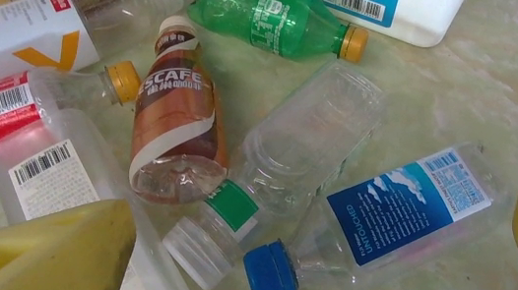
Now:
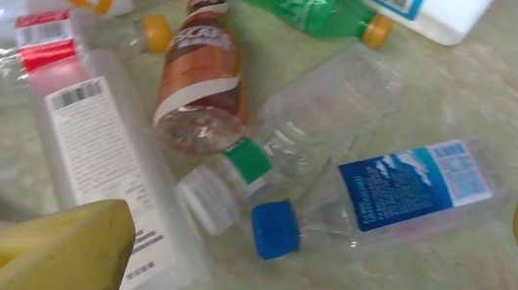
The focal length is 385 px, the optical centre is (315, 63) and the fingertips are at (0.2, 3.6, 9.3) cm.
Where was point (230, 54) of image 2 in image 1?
[203, 94]
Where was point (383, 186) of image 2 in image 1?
[377, 211]
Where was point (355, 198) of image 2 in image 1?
[348, 230]
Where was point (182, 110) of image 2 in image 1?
[157, 162]
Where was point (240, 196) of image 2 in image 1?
[229, 244]
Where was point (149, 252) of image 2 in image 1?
out of view
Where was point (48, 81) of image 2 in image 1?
[12, 151]
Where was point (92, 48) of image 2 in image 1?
[57, 109]
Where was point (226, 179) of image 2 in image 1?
[212, 229]
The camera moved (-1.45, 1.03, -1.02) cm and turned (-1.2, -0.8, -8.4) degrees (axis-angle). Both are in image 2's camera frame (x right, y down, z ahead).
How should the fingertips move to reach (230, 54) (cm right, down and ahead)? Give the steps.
Match in image 1: (203, 94)
Lens distortion: small
With the camera's turn undone = (203, 94) rotated by (1.2, 0.8, 8.4) degrees = (206, 70)
Shift in x = 206 - 230 = -24 px
Pixels from centre = 206 - 315 = -109 px
Depth = (focal length * move right - pixels from centre * move ahead) / shift = (385 * (-1.45) - (-109) * (-1.02)) / (-24) = (-558.25 - 111.18) / (-24) = -669.43 / (-24) = 27.9 cm
Right of the camera = (x - centre x) * depth / focal length = (230 - 315) * 27.9 / 385 = -6.2 cm
Down from the camera = (y - centre y) * depth / focal length = (54 - 63) * 27.9 / 385 = -0.7 cm
Offset = (right, down, depth) - fingertips = (-6.2, -0.7, 27.9) - (0.2, 3.6, 9.3) = (-6.4, -4.3, 18.6) cm
Would the fingertips close on that exact spot? no
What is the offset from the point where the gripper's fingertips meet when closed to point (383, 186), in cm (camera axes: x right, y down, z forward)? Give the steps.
Match in image 1: (377, 211)
Lens distortion: small
With the camera's turn undone = (377, 211) rotated by (1.2, 0.8, 8.4) degrees = (360, 210)
Shift in y = 210 - 186 = 24 px
Pixels from centre = 210 - 63 = 147 px
Depth = (focal length * move down - pixels from centre * move ahead) / shift = (385 * 1.03 - 147 * (-1.02)) / 24 = (396.55 - (-149.94)) / 24 = 546.49 / 24 = 22.8 cm
Right of the camera = (x - centre x) * depth / focal length = (383 - 315) * 22.8 / 385 = 4.0 cm
Down from the camera = (y - centre y) * depth / focal length = (186 - 63) * 22.8 / 385 = 7.3 cm
Offset = (right, down, depth) - fingertips = (4.0, 7.3, 22.8) - (0.2, 3.6, 9.3) = (3.8, 3.7, 13.5) cm
Would the fingertips close on that exact spot? no
